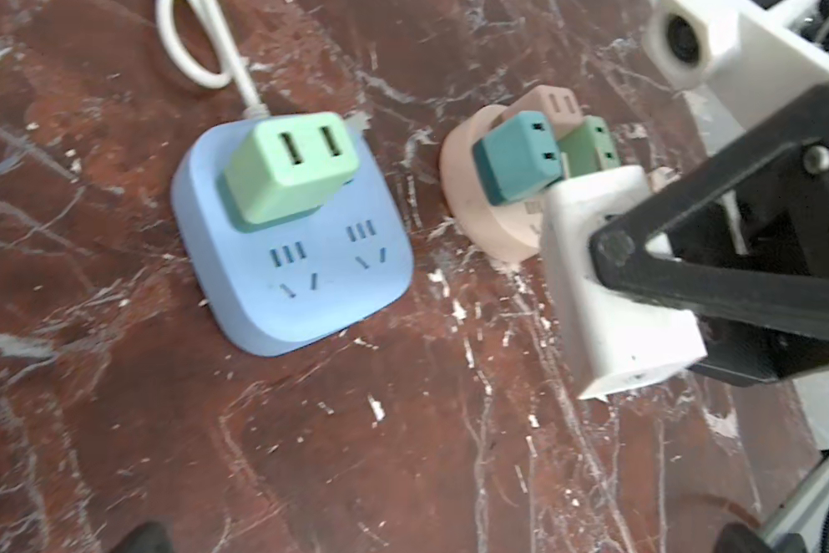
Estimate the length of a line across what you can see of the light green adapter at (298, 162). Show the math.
Physical size: about 5.1 cm
Edge pixels: (226, 185), (354, 145)
Size in the image = sqrt((354 - 226)^2 + (185 - 145)^2) = 134 px
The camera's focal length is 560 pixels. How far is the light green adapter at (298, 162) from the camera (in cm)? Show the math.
Depth = focal length * physical size / size in the image = 560 * 5.1 / 134 = 21.3 cm
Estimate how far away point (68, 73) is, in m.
0.241
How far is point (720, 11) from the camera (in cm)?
20.1
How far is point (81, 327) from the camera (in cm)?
21.3
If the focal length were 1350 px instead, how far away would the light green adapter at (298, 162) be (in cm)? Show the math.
Depth = focal length * physical size / size in the image = 1350 * 5.1 / 134 = 51.4 cm
